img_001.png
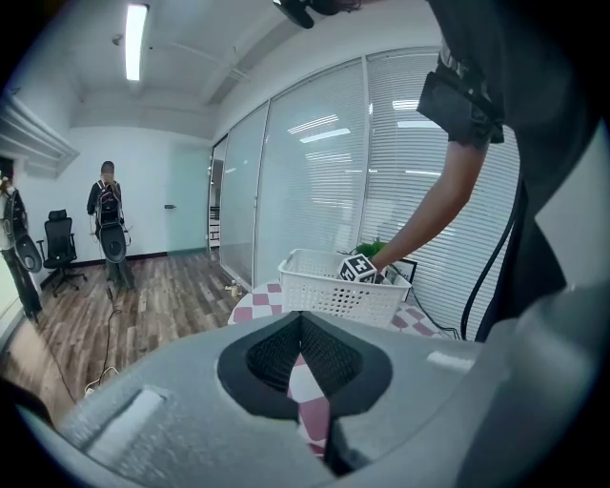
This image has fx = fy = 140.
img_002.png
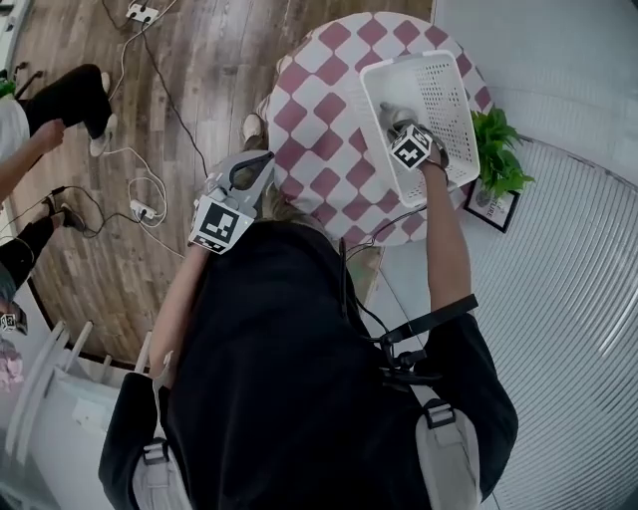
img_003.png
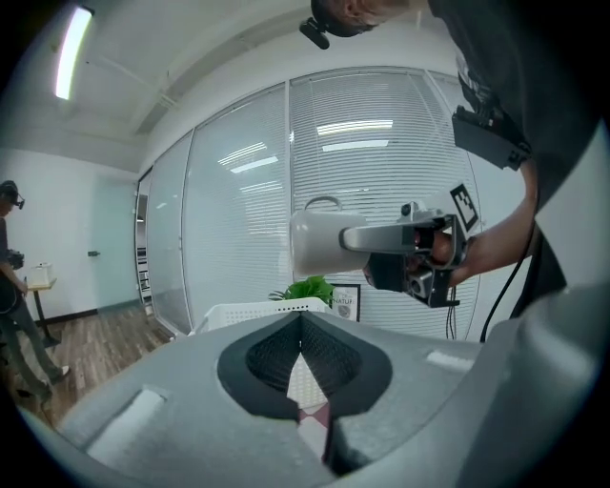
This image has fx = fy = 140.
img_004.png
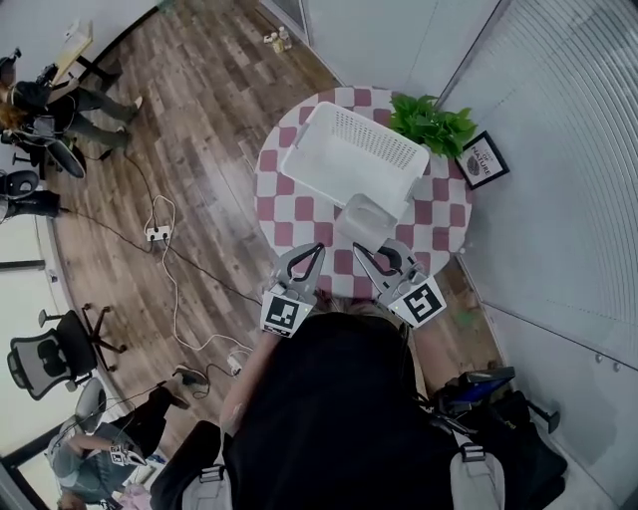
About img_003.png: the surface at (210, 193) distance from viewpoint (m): 1.0
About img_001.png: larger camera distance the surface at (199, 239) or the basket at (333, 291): surface at (199, 239)
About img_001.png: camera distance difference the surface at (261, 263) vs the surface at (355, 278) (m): 1.3
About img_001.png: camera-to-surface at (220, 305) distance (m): 1.5
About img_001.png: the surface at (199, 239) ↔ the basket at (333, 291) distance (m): 3.5
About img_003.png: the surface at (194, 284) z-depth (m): 1.1
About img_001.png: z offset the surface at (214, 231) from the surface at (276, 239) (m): 1.8
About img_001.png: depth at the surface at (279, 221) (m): 1.3
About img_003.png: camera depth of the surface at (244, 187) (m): 0.9
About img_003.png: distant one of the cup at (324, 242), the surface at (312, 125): surface at (312, 125)
